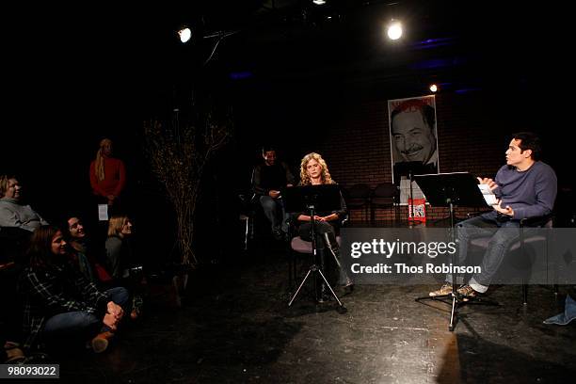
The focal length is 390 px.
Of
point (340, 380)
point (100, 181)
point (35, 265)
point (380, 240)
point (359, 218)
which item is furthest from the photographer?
point (359, 218)

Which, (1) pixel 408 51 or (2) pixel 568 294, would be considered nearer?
(2) pixel 568 294

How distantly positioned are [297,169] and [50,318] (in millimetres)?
6421

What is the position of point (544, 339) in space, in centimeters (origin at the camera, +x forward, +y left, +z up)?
(260, -171, -98)

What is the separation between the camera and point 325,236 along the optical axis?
3.77 metres

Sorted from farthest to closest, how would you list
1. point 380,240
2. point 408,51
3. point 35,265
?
point 408,51 → point 380,240 → point 35,265

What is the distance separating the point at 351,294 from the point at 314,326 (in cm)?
90

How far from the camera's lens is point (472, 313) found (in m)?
3.13

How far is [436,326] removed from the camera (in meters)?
2.93

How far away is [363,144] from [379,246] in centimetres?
339

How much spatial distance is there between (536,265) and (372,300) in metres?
1.89

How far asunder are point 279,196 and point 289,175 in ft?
1.52

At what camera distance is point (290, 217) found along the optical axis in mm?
4027

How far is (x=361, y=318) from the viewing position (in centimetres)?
318

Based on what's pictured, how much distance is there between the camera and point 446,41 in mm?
6836

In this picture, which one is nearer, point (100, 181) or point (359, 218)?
point (100, 181)

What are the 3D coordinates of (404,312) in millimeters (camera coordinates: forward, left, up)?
(3275, -978, -1009)

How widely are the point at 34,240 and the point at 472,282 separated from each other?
3519 millimetres

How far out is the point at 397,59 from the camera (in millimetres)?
7418

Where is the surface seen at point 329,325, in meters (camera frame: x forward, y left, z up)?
(3.07, -0.33, -1.05)

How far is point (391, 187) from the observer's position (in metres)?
7.66

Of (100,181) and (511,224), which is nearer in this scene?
(511,224)

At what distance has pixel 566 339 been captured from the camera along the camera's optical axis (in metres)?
2.57
